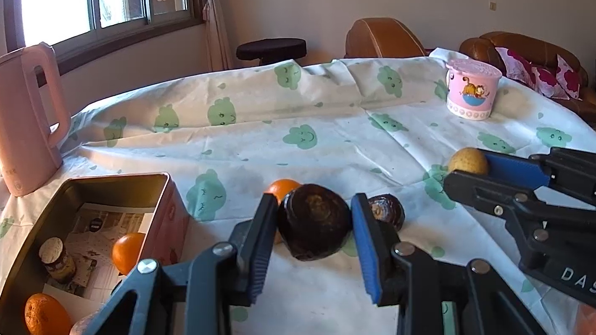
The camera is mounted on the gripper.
For a two-finger grasp, how wide is the dark brown round fruit at (312,216)? Answer: 33 mm
